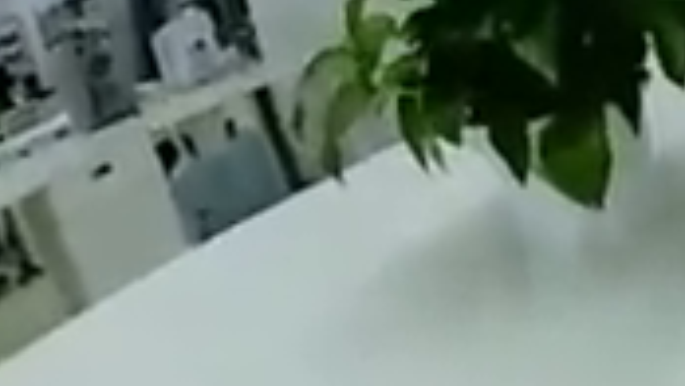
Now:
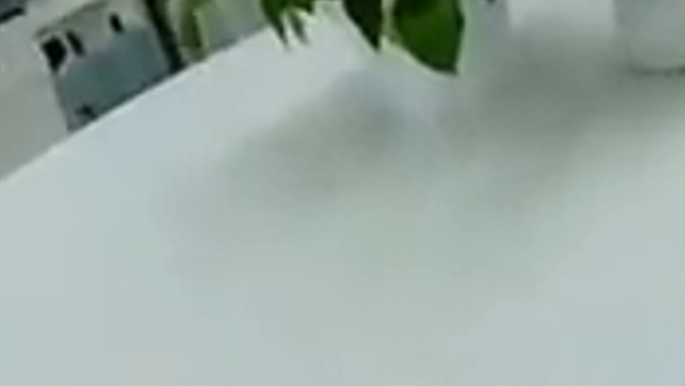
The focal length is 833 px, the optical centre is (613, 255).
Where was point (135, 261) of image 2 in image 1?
[276, 385]
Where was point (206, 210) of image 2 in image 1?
[347, 336]
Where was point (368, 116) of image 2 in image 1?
[509, 246]
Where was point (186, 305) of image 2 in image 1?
out of view
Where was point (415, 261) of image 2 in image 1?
out of view
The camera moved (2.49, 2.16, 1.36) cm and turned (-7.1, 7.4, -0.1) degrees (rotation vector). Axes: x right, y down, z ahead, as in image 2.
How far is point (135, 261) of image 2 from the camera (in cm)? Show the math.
Match in image 1: (276, 385)
Lens distortion: too large to triangulate
Estimated depth ≈ 55.0 cm
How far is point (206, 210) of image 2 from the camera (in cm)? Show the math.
Match in image 1: (347, 336)
Lens distortion: too large to triangulate
Estimated depth ≈ 59.7 cm
